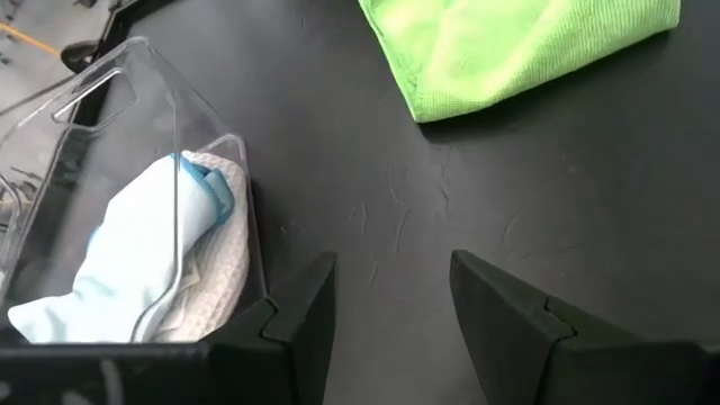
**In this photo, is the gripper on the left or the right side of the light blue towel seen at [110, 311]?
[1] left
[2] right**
2

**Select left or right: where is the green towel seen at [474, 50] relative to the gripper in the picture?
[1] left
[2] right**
2

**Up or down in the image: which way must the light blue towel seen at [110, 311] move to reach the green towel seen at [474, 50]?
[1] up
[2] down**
1

